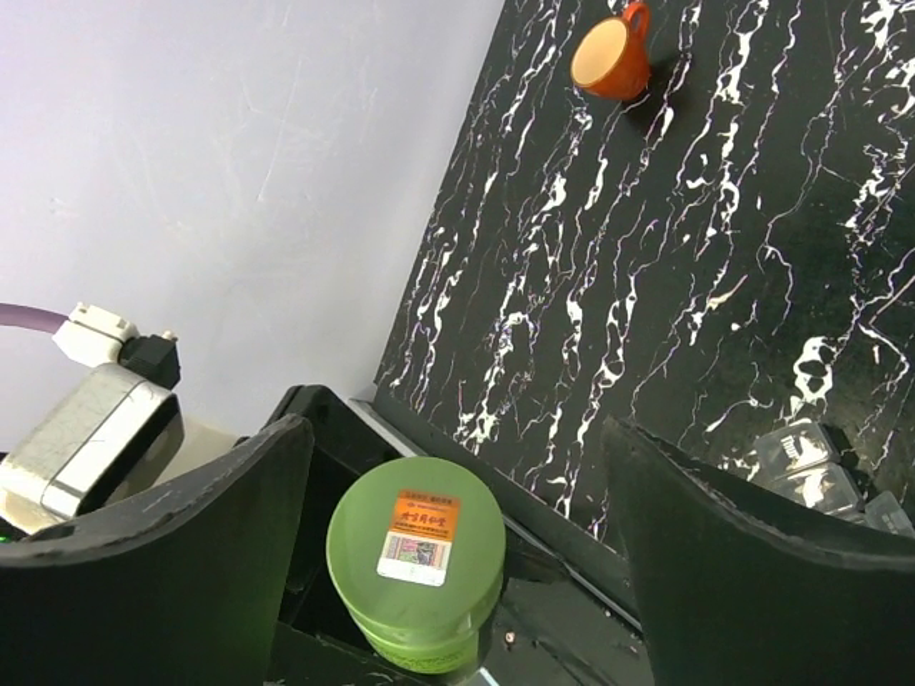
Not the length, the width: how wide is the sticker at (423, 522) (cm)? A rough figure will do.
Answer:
2 cm
